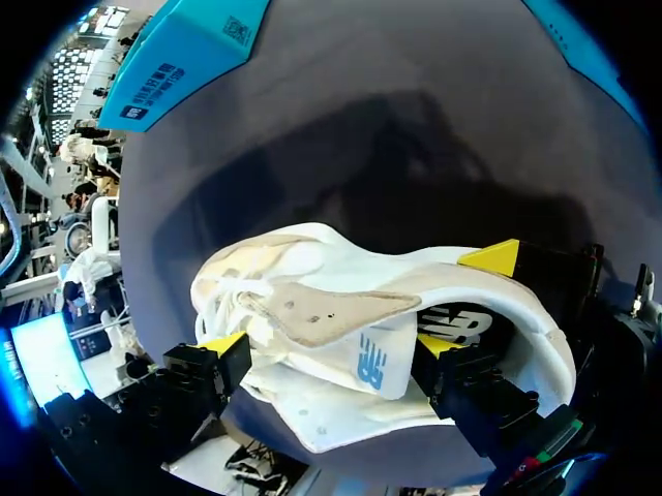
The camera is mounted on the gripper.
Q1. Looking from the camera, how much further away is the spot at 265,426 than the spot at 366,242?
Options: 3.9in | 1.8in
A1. 3.9in

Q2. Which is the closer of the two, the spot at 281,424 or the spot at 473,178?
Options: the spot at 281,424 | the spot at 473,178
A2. the spot at 473,178

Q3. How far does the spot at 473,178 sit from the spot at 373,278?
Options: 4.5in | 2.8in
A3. 4.5in

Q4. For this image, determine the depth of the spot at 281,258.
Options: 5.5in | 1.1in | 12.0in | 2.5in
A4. 5.5in

